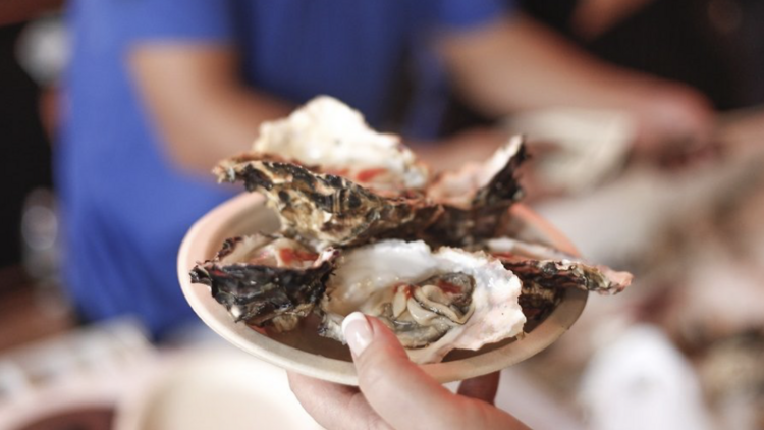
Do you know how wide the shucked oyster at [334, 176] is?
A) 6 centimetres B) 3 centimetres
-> A
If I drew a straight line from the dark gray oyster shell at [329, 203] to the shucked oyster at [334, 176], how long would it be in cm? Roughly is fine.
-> 1 centimetre
